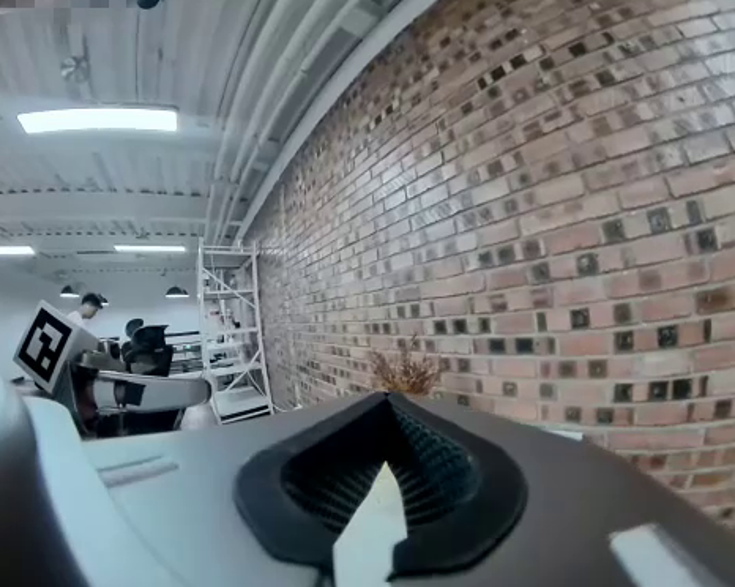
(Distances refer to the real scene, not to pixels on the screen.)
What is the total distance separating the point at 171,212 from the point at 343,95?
3085mm

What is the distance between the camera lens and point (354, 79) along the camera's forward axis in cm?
104.3

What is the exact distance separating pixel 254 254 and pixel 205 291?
0.661m

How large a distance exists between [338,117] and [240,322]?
281.4 cm

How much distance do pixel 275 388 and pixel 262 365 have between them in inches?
12.72

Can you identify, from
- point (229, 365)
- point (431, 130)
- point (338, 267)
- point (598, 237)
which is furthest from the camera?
point (229, 365)

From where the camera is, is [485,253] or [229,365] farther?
[229,365]

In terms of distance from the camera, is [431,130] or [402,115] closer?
[431,130]

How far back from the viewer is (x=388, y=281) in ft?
3.028

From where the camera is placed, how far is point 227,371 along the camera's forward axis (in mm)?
2464

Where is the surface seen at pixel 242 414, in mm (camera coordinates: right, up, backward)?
(-1380, -1322, -2349)

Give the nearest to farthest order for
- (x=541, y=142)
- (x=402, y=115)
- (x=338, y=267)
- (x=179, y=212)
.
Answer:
(x=541, y=142) < (x=402, y=115) < (x=338, y=267) < (x=179, y=212)

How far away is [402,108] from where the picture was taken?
2.598 feet

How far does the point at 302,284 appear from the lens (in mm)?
1602

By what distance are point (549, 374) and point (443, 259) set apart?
44.3 cm

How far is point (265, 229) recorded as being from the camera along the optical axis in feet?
7.573

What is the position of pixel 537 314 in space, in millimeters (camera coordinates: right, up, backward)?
(415, -57, -505)

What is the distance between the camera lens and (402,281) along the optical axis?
0.863 meters

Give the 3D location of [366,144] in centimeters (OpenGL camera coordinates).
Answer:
(-1.3, 68.5, -98.3)

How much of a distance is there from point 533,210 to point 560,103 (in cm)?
29.8

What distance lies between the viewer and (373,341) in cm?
102.6

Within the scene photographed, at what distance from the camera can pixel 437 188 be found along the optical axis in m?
0.711

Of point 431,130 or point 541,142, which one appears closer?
point 541,142
